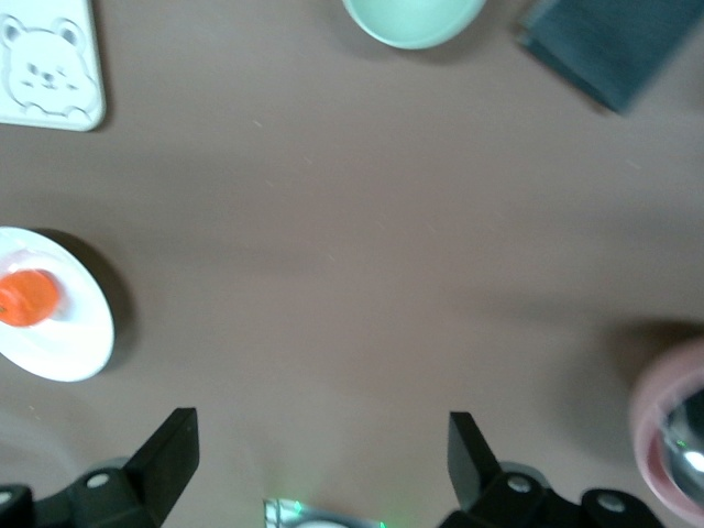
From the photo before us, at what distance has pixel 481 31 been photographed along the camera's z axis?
1.260 ft

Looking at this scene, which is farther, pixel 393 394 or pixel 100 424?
pixel 100 424

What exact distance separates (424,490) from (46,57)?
27.91 inches

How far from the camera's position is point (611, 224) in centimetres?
42.2

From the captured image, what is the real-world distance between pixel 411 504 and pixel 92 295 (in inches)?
20.72

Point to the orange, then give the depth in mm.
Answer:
[26,299], 532 mm

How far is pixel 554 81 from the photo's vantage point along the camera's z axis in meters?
0.387

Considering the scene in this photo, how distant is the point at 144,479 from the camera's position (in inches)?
4.44

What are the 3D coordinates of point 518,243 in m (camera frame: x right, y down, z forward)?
(0.172, -0.023, 0.446)

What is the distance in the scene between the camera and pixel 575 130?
39.8 centimetres

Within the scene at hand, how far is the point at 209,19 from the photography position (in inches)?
16.67

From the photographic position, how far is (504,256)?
17.87 inches

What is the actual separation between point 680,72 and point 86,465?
962mm

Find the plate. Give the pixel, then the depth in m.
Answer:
(68, 343), 0.601 m

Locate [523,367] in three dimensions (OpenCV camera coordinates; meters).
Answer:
(0.197, 0.120, 0.497)

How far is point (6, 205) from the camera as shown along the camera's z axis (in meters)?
0.553

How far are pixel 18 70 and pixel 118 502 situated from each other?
0.569m

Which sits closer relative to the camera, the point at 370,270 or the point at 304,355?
the point at 370,270
